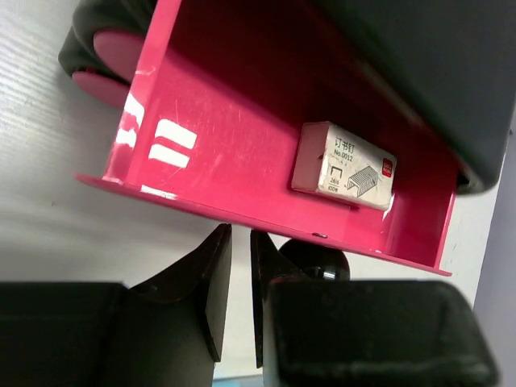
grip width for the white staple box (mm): 32
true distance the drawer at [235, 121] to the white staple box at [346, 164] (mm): 56
